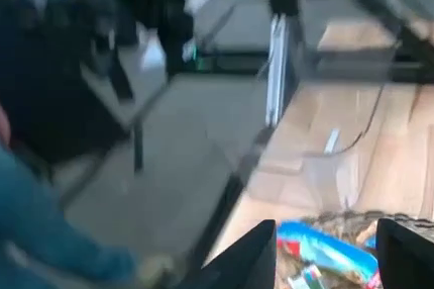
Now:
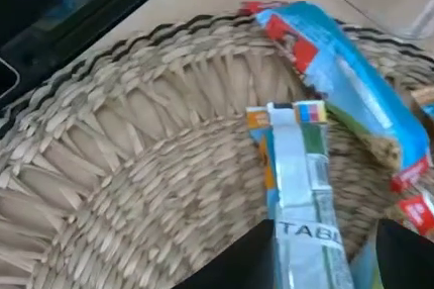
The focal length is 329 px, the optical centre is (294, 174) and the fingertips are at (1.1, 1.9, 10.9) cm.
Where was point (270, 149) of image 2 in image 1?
out of view
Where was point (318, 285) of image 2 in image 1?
out of view
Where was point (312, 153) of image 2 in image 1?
out of view
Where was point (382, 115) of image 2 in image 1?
[343, 260]
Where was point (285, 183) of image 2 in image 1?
out of view
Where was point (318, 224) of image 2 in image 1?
out of view
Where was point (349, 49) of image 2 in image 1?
[314, 235]
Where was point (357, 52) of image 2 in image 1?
[319, 233]
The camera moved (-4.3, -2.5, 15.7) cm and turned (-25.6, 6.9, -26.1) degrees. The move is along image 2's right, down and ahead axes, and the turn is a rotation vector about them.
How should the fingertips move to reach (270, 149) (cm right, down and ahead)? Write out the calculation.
Match in image 1: out of view, so can't triangulate
Depth by eye ≈ 16.2 cm
Right of the camera = (x − centre x) × depth / focal length = (270 − 294) × 16.2 / 329 = -1.2 cm
Down from the camera = (y − centre y) × depth / focal length = (149 − 174) × 16.2 / 329 = -1.2 cm
From the fingertips = (right, down, depth) − fingertips = (-1.2, -1.2, 16.2) − (1.1, 1.9, 10.9) = (-2.3, -3.1, 5.3) cm
If I closed now, would that point be between the fingertips? no
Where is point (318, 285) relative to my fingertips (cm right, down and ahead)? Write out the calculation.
Match in image 1: out of view, so can't triangulate
Depth by eye ≈ 13.4 cm
Right of the camera = (x − centre x) × depth / focal length = (318 − 294) × 13.4 / 329 = 1.0 cm
Down from the camera = (y − centre y) × depth / focal length = (285 − 174) × 13.4 / 329 = 4.5 cm
From the fingertips = (right, down, depth) − fingertips = (1.0, 4.5, 13.4) − (1.1, 1.9, 10.9) = (-0.1, 2.6, 2.5) cm
If I closed now, would that point be between the fingertips? no
